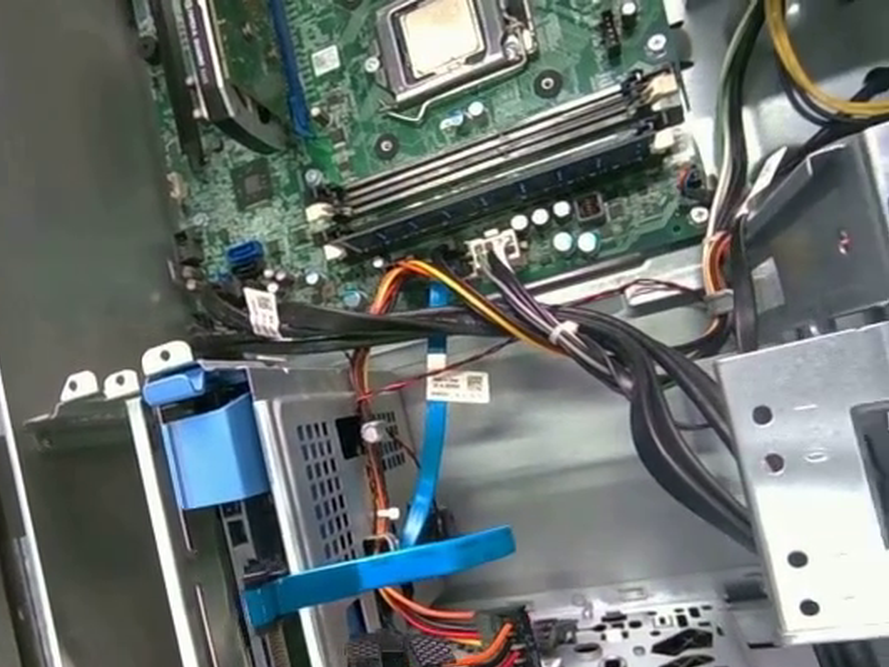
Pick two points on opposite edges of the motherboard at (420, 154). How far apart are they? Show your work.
Physical span ≈ 25.7 cm
Edges: (166, 154), (694, 154)
Span in the image = 694 - 166 = 528 px
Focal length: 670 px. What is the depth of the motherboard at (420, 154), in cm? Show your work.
Distance = focal length * physical span / span in the image = 670 * 25.7 / 528 = 32.6 cm
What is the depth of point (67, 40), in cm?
29.6
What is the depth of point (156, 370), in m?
0.193
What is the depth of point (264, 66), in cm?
29.5
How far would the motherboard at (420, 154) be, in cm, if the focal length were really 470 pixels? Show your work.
Distance = focal length * physical span / span in the image = 470 * 25.7 / 528 = 22.9 cm
